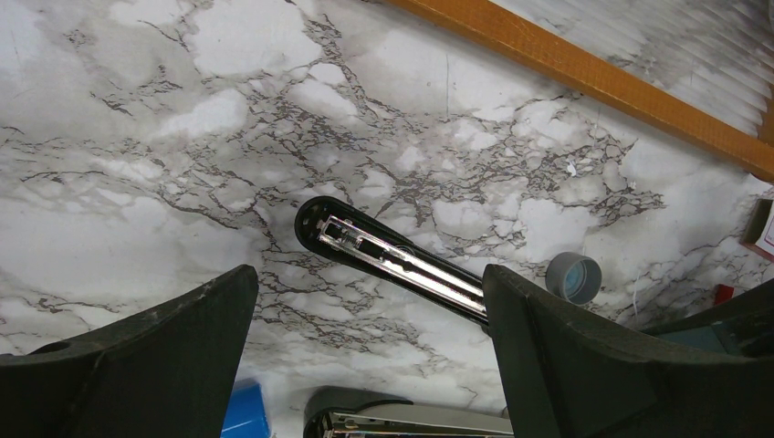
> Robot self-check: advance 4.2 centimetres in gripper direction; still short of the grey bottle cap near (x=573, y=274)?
yes
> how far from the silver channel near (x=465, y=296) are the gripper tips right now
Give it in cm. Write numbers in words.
nine centimetres
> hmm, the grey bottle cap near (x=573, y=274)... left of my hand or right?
right
